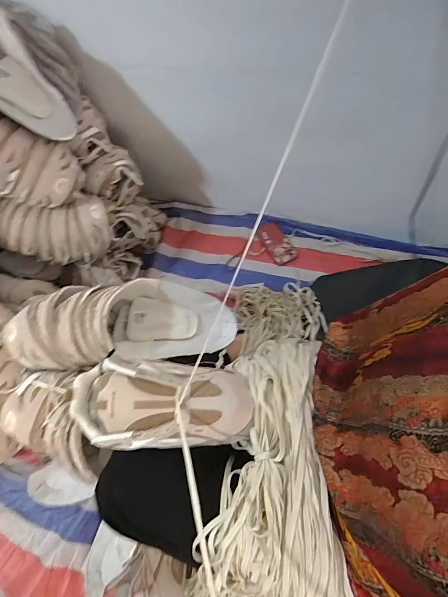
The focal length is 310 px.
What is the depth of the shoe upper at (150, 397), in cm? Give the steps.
Edges: (72, 393), (252, 419)
True size ≈ 26.1 cm
Size in pixels = √((252 − 72)² + (419 − 393)²) = 182 px
Distance = focal length × true size / size in pixels = 310 × 26.1 / 182 = 44.5 cm
